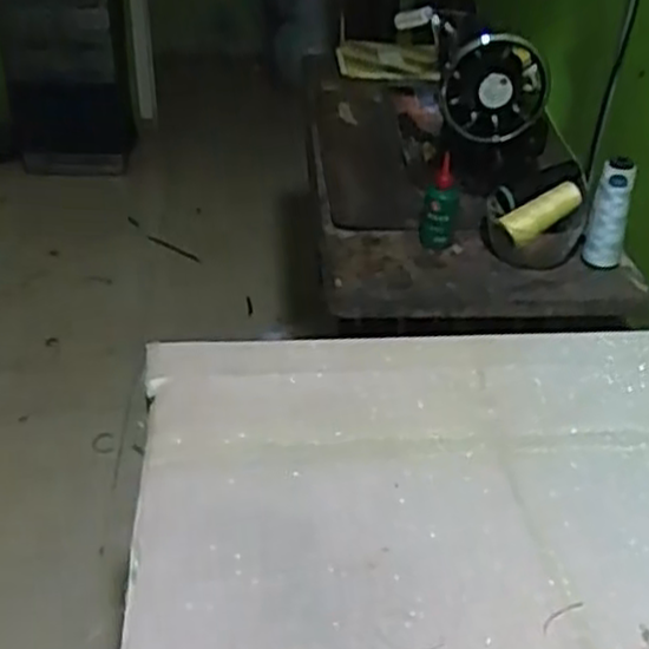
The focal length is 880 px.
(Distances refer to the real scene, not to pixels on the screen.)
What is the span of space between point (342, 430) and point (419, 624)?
8.74 inches

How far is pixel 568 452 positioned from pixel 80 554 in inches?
42.34

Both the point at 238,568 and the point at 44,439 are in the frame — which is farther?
the point at 44,439

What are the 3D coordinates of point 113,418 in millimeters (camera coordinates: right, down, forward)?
(-453, 202, 1930)

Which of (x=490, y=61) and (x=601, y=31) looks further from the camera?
(x=601, y=31)

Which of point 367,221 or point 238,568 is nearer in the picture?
point 238,568

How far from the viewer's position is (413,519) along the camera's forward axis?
72.7 centimetres

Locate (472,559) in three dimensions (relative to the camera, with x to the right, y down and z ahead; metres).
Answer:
(0.117, 0.186, 0.694)

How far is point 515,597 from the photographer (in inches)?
25.95

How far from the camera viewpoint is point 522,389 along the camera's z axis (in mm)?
860

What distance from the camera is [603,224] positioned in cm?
101.0

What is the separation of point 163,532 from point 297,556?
110 millimetres

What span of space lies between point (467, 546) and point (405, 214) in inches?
20.01

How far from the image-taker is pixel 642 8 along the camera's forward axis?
100.3 centimetres

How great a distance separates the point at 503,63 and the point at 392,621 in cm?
64.3

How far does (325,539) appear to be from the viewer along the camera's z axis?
706 millimetres

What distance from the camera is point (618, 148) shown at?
1074mm

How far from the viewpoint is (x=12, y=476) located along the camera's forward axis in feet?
5.950

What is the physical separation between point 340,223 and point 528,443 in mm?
415

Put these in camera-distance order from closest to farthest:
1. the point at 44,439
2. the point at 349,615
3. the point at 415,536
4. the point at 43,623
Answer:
the point at 349,615
the point at 415,536
the point at 43,623
the point at 44,439

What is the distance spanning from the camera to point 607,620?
64.1 centimetres

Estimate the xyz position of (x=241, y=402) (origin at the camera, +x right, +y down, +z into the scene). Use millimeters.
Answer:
(-79, 75, 845)

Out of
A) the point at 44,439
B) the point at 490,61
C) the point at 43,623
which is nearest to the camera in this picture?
the point at 490,61
